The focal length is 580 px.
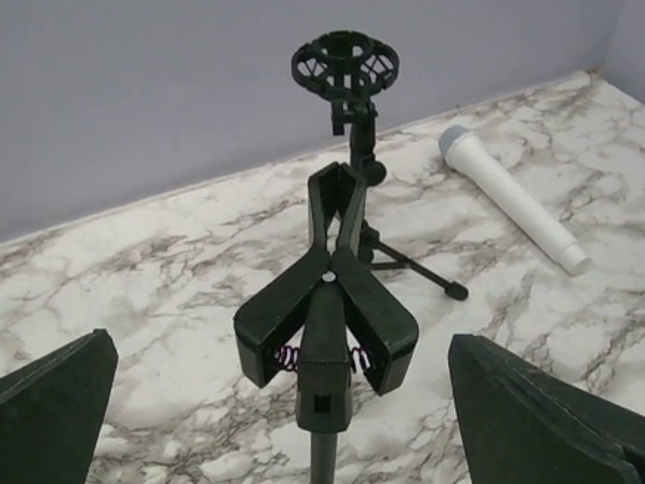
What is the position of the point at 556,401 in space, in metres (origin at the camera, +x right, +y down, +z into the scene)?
(0.039, 0.027, 0.096)

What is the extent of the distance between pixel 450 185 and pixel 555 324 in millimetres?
218

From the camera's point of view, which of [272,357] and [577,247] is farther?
[577,247]

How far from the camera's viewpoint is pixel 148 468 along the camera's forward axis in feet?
1.449

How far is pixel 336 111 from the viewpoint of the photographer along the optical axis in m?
0.456

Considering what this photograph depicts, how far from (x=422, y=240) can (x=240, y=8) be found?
303 millimetres

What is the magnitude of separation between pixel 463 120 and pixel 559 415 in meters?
0.751

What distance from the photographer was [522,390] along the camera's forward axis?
0.103 meters

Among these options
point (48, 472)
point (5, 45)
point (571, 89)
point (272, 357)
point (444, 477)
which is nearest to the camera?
point (48, 472)

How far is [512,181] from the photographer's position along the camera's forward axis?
65.3 cm

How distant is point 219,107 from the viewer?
65.2cm

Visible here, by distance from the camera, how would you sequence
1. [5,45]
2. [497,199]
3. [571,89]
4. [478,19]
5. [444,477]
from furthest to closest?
[571,89] > [478,19] > [497,199] > [5,45] > [444,477]

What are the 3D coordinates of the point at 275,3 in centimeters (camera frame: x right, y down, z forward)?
(-4.8, -24.4, 60.8)

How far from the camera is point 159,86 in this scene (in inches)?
23.74

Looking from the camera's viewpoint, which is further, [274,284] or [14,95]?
[14,95]

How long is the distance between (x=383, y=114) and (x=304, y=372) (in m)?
0.650

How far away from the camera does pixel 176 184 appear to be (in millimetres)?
687

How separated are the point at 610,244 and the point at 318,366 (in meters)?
0.570

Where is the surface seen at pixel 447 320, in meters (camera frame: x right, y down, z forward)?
(0.119, 0.075, 0.554)

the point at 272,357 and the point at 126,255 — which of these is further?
the point at 126,255

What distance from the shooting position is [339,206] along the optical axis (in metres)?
0.191

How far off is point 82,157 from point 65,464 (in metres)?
0.552

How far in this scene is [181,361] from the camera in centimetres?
51.3
